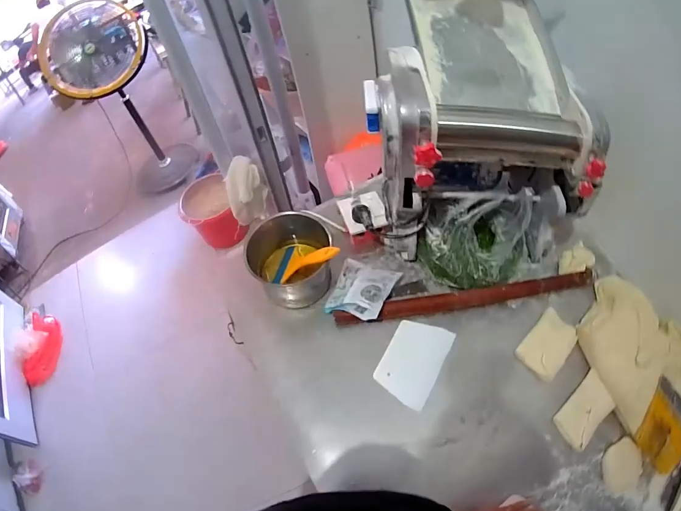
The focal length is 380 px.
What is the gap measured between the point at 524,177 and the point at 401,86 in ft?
1.31

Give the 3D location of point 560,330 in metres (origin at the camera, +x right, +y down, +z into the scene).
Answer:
(0.431, 0.132, 0.626)

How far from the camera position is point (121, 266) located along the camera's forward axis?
1.75 meters

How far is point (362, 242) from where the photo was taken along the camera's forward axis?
77.0 cm

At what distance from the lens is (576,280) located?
2.158 feet

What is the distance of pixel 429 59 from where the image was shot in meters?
0.54

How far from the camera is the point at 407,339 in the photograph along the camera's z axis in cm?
64.5

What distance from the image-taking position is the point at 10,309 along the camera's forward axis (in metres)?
1.42

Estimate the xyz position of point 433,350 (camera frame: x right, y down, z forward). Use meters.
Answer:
(0.166, 0.160, 0.627)

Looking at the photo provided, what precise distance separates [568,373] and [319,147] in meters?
1.03

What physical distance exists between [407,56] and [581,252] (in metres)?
0.51

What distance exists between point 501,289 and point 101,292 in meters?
1.84

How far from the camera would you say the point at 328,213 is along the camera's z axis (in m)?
0.79

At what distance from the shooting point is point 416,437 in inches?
21.65

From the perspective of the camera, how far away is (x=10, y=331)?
1332 mm

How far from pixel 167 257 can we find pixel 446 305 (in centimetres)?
151.7

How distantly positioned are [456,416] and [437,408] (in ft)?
0.12

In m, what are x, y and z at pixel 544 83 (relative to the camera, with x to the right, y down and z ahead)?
(0.354, -0.284, 0.513)
